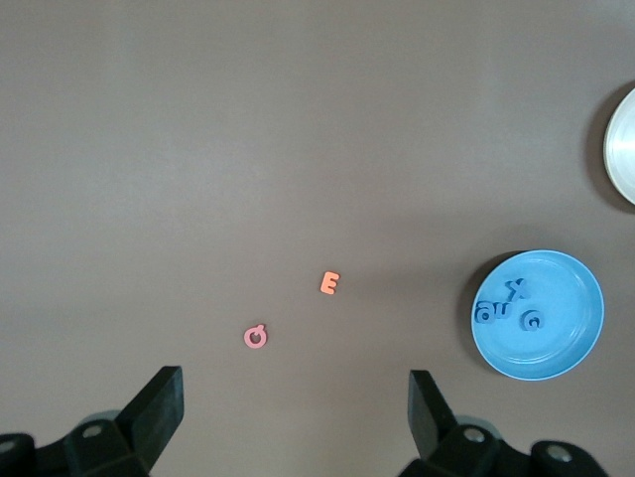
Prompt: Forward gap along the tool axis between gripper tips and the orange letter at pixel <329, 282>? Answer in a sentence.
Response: Along the gripper's pointing direction, the orange letter at pixel <329, 282> lies ahead of the fingertips by 40.3 cm.

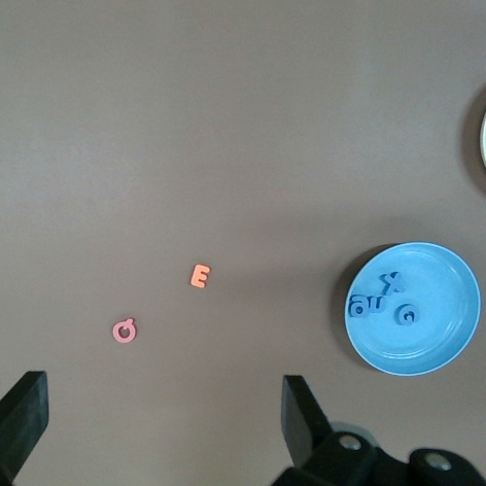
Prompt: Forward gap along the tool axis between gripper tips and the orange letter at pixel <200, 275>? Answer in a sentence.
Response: Along the gripper's pointing direction, the orange letter at pixel <200, 275> lies ahead of the fingertips by 41.4 cm.

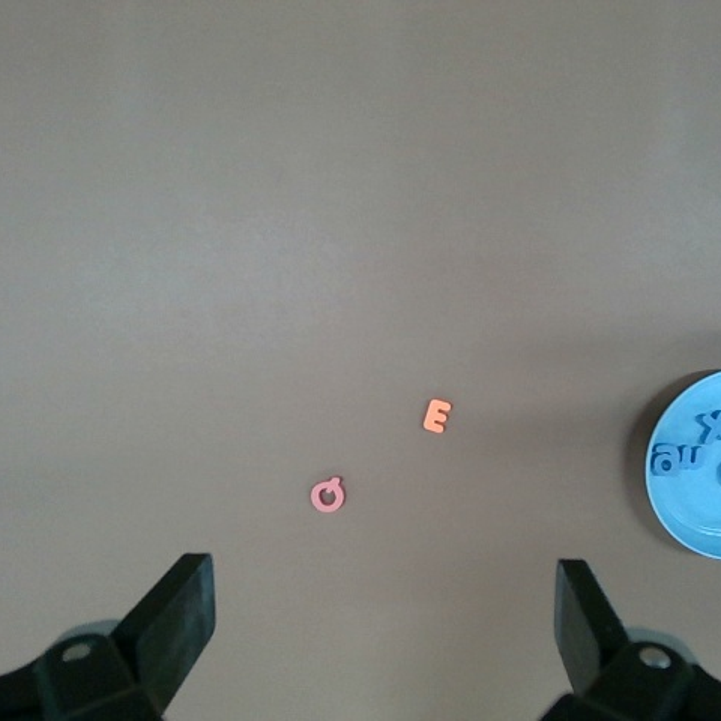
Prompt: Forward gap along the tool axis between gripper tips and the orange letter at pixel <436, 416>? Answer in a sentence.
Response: Along the gripper's pointing direction, the orange letter at pixel <436, 416> lies ahead of the fingertips by 42.2 cm.

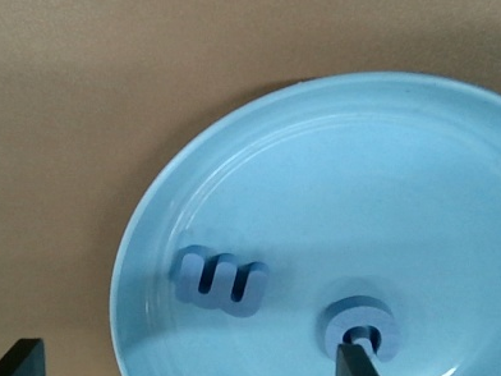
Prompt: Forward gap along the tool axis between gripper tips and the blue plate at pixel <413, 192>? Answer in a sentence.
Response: Along the gripper's pointing direction, the blue plate at pixel <413, 192> lies ahead of the fingertips by 3.5 cm.

